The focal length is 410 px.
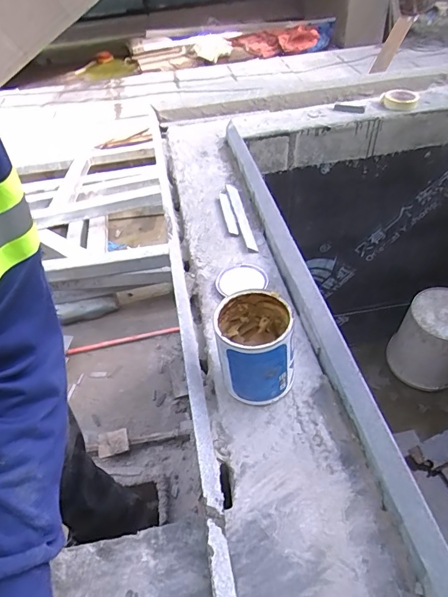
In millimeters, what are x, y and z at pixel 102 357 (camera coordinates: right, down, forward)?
(-614, 299, 2076)

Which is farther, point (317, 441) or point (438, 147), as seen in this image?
point (438, 147)

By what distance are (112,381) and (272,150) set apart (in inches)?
50.80

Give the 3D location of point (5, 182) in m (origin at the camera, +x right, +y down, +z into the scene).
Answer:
(-0.145, -0.077, 0.272)

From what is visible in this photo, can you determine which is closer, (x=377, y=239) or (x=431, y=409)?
(x=377, y=239)

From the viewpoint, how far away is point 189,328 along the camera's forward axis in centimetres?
62.4

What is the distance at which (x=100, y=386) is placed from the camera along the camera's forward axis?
1935 mm

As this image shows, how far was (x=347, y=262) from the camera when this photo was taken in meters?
1.656

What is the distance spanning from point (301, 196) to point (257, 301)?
1.111 m

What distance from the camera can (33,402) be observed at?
12.52 inches

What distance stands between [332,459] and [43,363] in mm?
357

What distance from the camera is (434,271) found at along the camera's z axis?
1776 millimetres

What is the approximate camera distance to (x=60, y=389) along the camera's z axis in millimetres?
341

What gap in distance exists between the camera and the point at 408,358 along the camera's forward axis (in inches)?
70.63

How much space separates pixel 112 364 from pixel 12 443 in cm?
180.1

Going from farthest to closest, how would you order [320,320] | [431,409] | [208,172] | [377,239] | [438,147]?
[431,409]
[377,239]
[438,147]
[208,172]
[320,320]

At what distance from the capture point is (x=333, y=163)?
4.239 ft

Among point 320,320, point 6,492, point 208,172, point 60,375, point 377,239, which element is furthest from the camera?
point 377,239

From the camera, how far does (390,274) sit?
5.976 feet

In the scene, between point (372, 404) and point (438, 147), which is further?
point (438, 147)

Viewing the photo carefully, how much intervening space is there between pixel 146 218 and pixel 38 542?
8.696ft

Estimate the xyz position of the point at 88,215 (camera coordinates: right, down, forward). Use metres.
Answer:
(-0.817, -0.500, 2.476)

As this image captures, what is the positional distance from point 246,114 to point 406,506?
1193 millimetres
